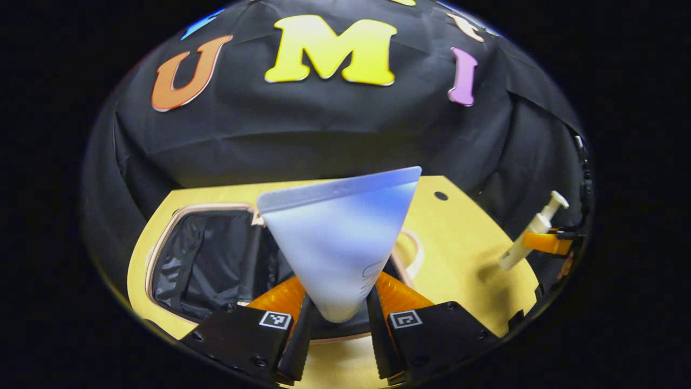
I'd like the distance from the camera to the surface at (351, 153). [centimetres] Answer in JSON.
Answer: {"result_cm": 50.6}
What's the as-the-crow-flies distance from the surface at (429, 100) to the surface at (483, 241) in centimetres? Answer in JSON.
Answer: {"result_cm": 51.7}
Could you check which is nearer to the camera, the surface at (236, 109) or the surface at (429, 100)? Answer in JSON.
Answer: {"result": "surface at (236, 109)"}
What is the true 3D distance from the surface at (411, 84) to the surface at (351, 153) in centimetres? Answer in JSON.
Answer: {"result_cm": 32.1}
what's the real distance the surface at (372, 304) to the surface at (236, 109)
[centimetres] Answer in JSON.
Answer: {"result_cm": 52.5}
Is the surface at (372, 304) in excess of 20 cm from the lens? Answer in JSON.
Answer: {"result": false}
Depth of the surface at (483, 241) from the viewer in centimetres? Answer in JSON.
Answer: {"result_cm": 35.7}
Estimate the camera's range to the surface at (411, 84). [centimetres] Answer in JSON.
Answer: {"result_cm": 38.6}
